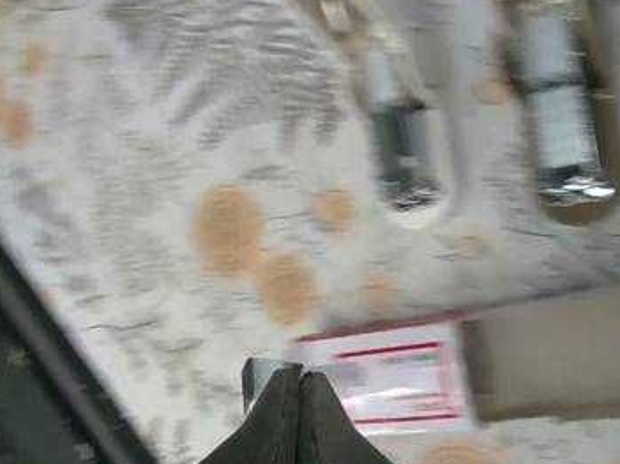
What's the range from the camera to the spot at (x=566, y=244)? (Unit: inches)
about 8.5 in
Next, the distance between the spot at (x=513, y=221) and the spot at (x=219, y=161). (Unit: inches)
about 5.3 in
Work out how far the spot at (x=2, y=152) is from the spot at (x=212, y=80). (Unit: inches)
about 6.8 in
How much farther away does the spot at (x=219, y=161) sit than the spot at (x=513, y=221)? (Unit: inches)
about 3.1 in
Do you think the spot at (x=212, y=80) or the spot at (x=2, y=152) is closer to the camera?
the spot at (x=212, y=80)
